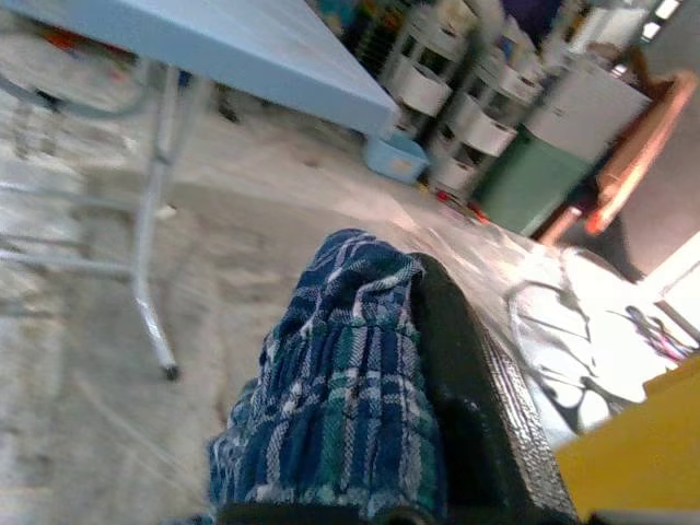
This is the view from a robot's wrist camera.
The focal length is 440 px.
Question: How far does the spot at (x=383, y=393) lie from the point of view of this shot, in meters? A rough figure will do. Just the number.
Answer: 0.06

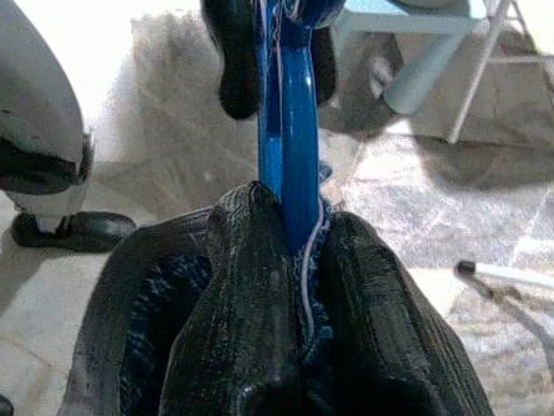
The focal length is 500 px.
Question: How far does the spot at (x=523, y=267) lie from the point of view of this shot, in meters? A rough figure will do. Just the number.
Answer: 1.05

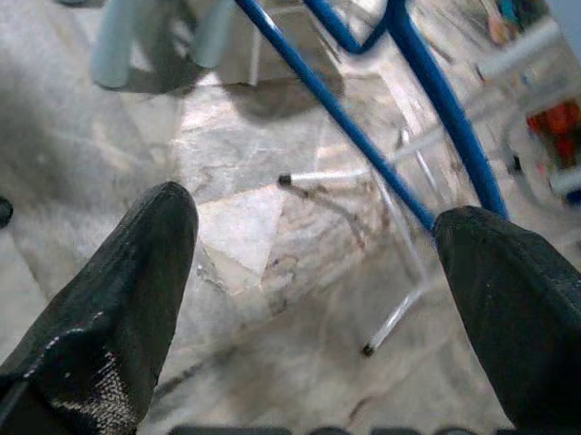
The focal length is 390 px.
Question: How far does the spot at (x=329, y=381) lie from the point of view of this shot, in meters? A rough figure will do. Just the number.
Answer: 0.90

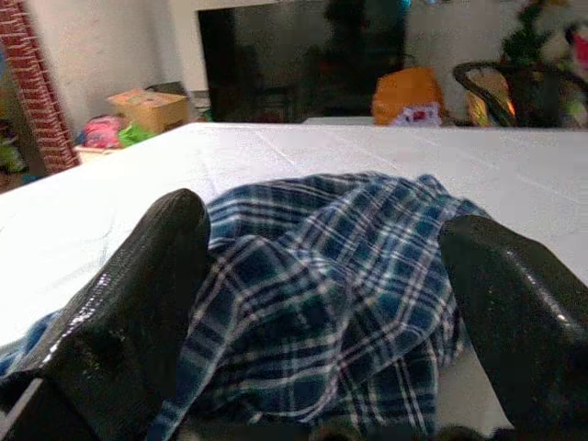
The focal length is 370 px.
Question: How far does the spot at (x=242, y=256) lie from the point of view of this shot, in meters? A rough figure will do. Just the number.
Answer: 0.11

